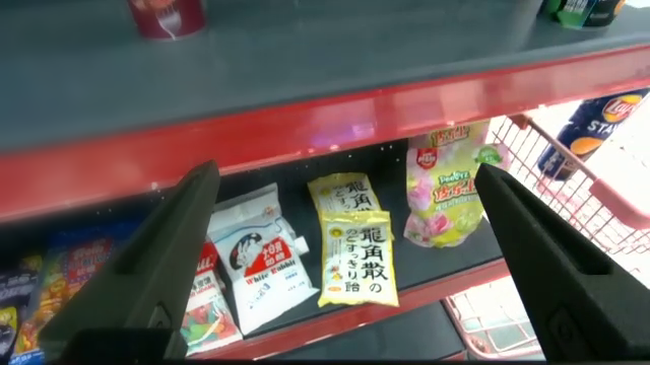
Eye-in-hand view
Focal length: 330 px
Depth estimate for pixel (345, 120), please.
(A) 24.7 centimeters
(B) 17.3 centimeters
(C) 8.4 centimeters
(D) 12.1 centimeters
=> (A)
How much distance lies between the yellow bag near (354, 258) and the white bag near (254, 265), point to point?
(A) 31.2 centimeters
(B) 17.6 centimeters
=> (B)
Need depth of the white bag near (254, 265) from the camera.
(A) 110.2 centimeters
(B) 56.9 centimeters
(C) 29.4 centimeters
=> (B)
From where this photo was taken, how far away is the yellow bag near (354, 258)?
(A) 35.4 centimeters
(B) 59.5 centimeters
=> (B)
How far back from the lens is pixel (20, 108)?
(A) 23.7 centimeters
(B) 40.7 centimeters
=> (A)
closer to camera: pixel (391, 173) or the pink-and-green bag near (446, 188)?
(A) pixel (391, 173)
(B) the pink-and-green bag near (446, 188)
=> (B)
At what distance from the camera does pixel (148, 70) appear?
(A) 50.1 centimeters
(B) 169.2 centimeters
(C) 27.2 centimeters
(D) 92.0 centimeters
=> (C)
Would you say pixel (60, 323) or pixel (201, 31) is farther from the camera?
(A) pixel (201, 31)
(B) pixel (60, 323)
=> (A)
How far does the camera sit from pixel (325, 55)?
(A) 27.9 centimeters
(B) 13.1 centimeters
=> (A)
